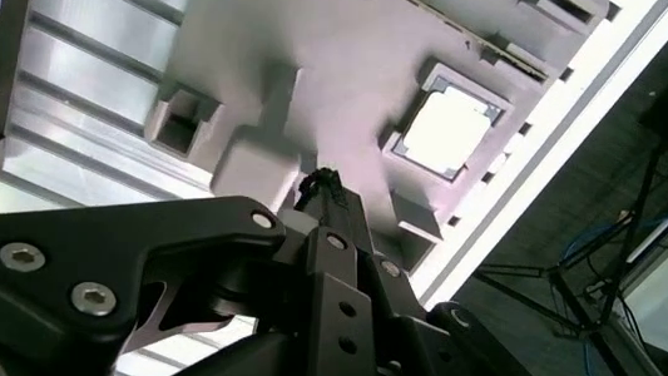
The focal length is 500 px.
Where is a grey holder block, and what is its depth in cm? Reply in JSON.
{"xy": [182, 117], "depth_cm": 31.5}
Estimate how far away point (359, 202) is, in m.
0.164
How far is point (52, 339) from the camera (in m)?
0.069
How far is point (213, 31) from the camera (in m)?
0.298
